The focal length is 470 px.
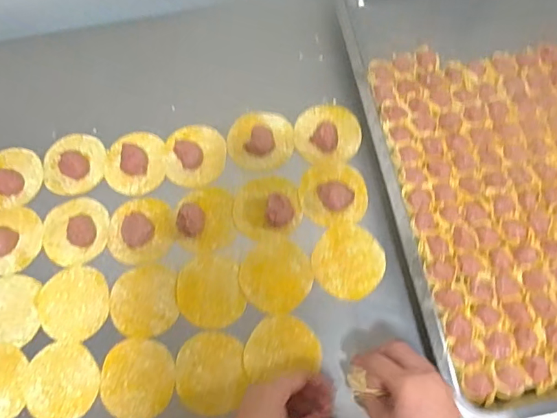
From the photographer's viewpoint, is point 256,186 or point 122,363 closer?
point 122,363

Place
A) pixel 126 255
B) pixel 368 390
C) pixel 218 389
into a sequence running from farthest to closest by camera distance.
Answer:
pixel 126 255, pixel 218 389, pixel 368 390

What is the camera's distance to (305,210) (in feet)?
1.840

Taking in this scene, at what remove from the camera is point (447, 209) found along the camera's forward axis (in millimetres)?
526

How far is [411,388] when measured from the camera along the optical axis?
15.14 inches

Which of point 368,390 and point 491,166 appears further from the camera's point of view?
point 491,166

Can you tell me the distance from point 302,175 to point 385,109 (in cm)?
12.6

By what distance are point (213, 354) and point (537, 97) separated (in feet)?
1.582

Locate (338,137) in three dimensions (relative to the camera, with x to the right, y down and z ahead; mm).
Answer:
(75, -89, 589)

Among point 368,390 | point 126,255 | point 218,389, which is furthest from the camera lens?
point 126,255

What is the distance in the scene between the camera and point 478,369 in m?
0.468

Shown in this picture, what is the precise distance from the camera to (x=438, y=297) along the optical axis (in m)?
0.495

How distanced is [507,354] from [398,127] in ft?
0.886

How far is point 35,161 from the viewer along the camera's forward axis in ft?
1.950

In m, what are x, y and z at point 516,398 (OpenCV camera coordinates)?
(0.232, 0.184, 0.463)

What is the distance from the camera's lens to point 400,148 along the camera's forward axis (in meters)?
0.551

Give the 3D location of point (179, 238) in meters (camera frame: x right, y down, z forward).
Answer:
(-0.118, 0.035, 0.552)

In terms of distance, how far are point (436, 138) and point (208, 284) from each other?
31.6 centimetres

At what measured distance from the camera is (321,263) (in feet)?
1.772

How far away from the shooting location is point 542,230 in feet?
1.683

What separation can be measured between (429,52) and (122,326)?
19.62 inches

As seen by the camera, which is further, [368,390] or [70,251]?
[70,251]

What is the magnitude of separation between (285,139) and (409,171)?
156mm
